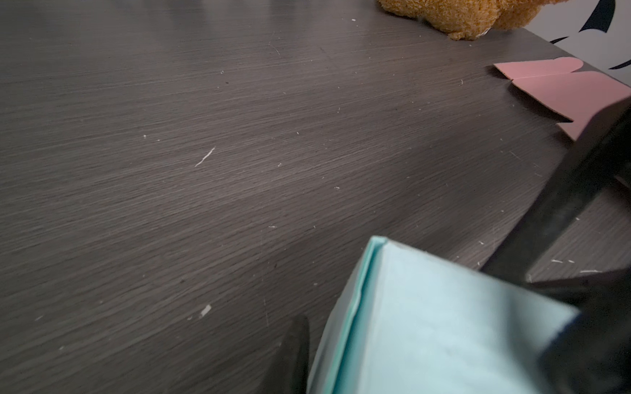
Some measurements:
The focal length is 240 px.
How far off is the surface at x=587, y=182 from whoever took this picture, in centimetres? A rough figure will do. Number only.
7
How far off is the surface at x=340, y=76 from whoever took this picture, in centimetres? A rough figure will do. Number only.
30
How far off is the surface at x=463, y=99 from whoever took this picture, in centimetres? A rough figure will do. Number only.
30
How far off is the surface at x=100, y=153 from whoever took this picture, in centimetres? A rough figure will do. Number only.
20
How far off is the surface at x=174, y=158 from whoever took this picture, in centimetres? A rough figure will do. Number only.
21
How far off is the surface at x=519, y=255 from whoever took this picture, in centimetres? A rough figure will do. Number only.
8
